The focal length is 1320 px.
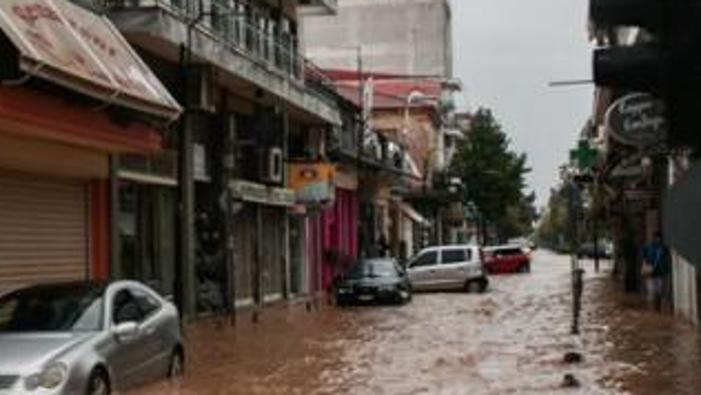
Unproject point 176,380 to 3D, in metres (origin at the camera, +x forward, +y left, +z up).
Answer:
(16.12, 2.13, -2.24)

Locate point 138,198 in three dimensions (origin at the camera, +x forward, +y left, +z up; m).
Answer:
(27.38, 4.40, -0.02)

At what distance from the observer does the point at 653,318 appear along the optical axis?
27.7 m

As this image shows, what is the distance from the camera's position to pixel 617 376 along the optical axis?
54.6 feet

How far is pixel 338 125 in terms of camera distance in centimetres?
4492

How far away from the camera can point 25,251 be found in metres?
21.0

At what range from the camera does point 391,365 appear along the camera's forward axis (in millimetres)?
18884

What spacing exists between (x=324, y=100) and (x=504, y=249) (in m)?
25.6

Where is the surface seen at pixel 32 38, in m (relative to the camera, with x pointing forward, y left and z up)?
(17.33, 4.19, 2.08)

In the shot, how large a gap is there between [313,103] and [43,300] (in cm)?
2490

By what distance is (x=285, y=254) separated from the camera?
3959cm

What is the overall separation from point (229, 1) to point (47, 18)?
14109 mm

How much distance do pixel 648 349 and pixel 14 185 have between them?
10094mm

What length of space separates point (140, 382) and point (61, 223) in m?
8.24

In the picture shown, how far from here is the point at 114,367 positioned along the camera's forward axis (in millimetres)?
13896

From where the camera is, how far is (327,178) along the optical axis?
3843 cm

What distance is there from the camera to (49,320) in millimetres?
14007
